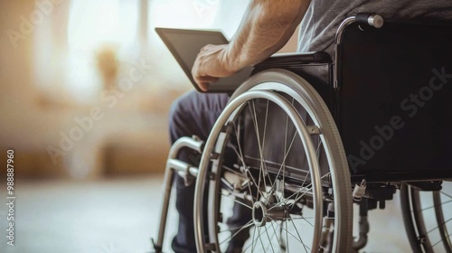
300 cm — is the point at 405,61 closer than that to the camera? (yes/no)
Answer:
Yes
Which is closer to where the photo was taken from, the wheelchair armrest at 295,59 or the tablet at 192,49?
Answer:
The wheelchair armrest is in front.
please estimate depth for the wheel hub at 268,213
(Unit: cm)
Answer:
Roughly 190.9 cm.
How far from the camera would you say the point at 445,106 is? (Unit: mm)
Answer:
Estimated at 1892 mm.
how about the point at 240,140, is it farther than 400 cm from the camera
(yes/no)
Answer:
No
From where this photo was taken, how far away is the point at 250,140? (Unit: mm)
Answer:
It's about 2076 mm away.
